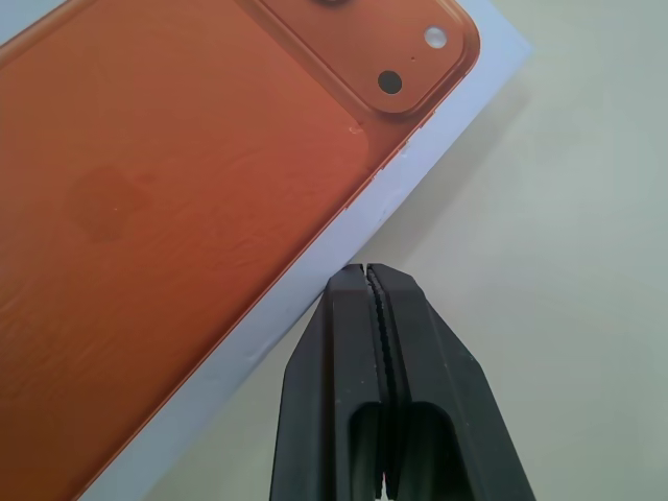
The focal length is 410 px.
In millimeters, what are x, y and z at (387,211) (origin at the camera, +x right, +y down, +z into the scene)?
(14, -9, 100)

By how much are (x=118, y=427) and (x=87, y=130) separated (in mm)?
64

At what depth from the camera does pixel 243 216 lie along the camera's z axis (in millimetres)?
94

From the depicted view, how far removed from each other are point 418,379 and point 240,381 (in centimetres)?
4.3

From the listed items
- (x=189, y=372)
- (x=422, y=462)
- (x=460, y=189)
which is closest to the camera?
(x=422, y=462)

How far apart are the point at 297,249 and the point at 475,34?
7.6 cm

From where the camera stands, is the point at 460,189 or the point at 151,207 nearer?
the point at 151,207

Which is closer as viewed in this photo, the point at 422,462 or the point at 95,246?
the point at 422,462

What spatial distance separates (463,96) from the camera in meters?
0.108

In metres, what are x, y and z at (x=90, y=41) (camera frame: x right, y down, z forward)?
(-0.055, -0.048, 0.094)

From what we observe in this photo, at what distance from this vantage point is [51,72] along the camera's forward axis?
0.301 feet

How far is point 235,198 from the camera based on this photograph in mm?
95

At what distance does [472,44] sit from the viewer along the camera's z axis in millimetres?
110

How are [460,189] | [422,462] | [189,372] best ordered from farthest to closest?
1. [460,189]
2. [189,372]
3. [422,462]

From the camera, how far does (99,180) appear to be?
90 mm

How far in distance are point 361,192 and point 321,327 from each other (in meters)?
0.038

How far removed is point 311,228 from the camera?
98 millimetres

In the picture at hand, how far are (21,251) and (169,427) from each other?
0.158 ft

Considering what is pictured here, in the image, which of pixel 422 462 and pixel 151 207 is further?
pixel 151 207

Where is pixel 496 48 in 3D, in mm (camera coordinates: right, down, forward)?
(46, -55, 111)

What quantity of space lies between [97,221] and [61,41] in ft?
0.143

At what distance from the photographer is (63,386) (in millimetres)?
82

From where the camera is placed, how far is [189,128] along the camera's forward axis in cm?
9.5
